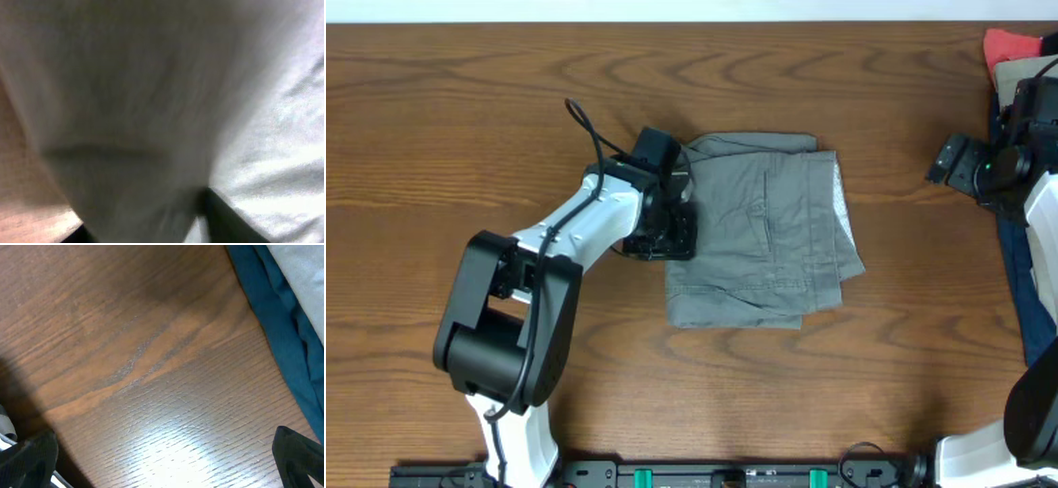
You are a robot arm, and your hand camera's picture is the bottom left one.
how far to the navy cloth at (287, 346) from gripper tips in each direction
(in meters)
0.110 metres to the right; 0.005 metres up; 0.114 metres forward.
